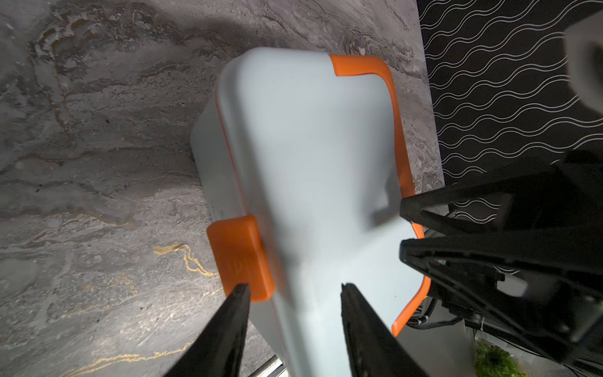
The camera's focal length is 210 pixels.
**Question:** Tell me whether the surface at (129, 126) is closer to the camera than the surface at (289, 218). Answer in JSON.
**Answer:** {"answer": false}

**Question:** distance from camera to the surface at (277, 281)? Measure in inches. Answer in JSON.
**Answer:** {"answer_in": 4.9}

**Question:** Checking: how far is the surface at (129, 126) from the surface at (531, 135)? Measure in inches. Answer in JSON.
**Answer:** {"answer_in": 29.3}

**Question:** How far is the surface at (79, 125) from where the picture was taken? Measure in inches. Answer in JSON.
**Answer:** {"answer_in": 7.0}

